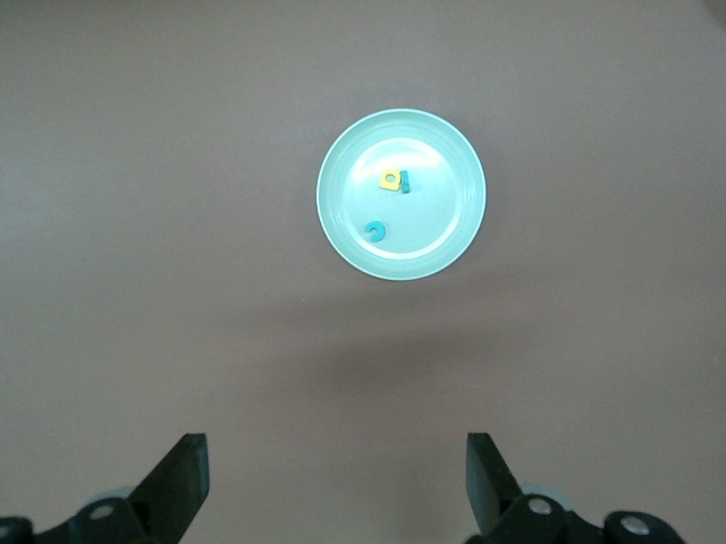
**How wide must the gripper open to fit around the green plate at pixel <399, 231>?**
20cm

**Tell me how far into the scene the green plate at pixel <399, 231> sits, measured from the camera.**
54cm

